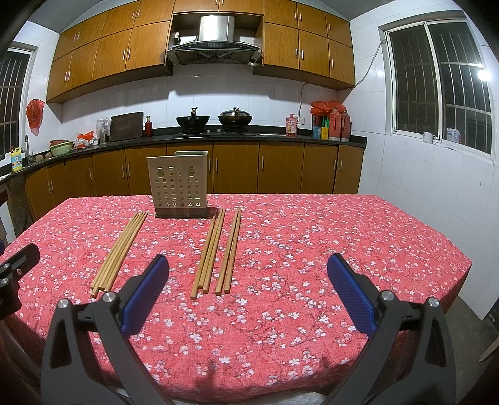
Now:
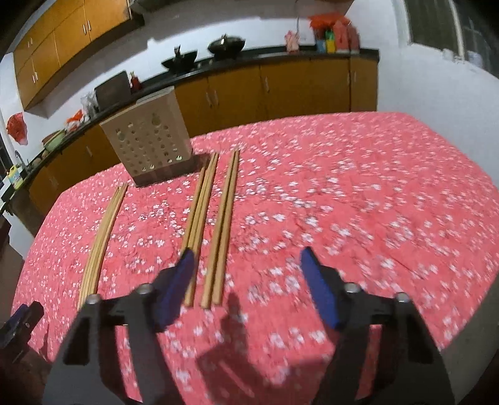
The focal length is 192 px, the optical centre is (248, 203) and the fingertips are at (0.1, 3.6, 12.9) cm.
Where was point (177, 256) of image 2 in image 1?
[196, 264]
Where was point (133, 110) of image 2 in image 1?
[177, 157]
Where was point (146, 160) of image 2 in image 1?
[173, 199]
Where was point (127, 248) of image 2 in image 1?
[150, 254]
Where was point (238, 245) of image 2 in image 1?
[241, 263]
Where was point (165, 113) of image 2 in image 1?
[200, 169]
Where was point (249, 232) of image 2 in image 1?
[248, 257]
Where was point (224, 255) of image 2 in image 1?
[231, 268]
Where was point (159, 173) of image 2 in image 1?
[179, 211]
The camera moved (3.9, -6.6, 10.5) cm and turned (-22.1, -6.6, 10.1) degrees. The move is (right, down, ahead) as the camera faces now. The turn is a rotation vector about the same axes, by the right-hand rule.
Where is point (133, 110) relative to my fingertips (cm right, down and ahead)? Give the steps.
Match in image 1: (177, 157)
Lens distortion: too large to triangulate
Depth by eye ≈ 22.1 cm
Right of the camera ≈ -17.1 cm
Down from the camera ≈ -13.8 cm
Offset = (right, down, depth) − fingertips = (-17.1, -13.8, 22.1) − (0.1, 3.6, 12.9) = (-17.2, -17.4, 9.2) cm
Is that point where the fingertips would close? no
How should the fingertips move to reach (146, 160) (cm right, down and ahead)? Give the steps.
Match in image 1: (173, 199)
Lens distortion: too large to triangulate
Depth by eye ≈ 29.2 cm
Right of the camera ≈ -17.6 cm
Down from the camera ≈ -7.3 cm
Offset = (right, down, depth) − fingertips = (-17.6, -7.3, 29.2) − (0.1, 3.6, 12.9) = (-17.7, -10.9, 16.3) cm
Is that point where the fingertips would close? no
